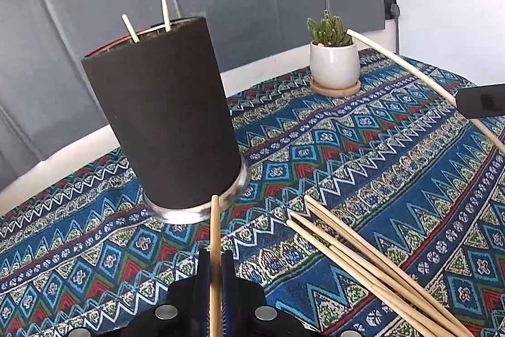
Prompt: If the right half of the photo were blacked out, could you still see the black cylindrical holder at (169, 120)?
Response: yes

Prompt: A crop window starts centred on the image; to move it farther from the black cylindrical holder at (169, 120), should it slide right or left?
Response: right

